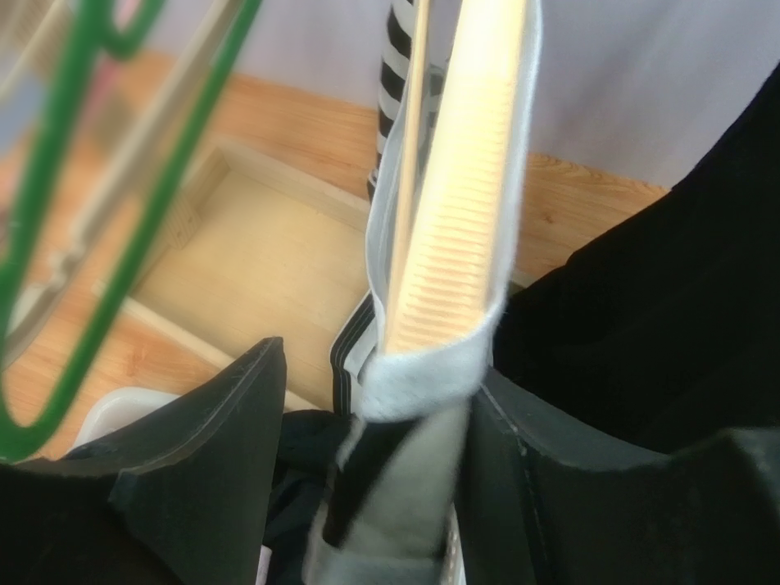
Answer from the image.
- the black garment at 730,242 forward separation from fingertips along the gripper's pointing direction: 9.3 centimetres
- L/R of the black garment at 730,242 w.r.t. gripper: Right
